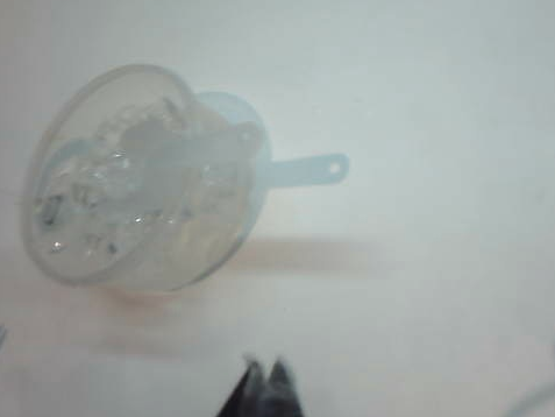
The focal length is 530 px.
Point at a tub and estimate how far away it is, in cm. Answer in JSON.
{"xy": [136, 181], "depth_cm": 34.8}
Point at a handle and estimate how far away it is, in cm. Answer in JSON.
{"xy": [308, 171], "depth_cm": 36.7}
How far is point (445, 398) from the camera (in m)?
0.277
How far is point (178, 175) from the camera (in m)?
0.332
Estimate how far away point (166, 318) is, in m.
0.380
